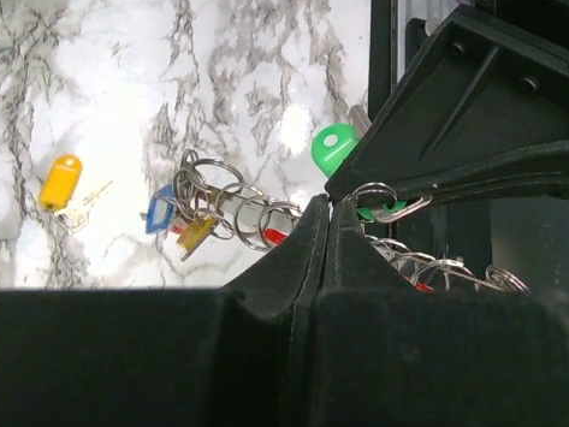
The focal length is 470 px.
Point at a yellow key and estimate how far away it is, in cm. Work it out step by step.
Position in the image: (58, 189)
Endpoints: (49, 209), (73, 155)
Span in pixels = √((73 - 49)² + (209 - 155)²) = 59 px
Real span ≈ 4.8 cm
Depth = focal length · real span / span in pixels = 470 · 4.8 / 59 = 38.2 cm
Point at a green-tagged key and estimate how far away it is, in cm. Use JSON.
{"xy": [337, 141], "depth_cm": 19.0}
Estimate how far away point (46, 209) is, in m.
0.383
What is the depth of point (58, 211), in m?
0.388
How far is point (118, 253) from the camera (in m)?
0.399
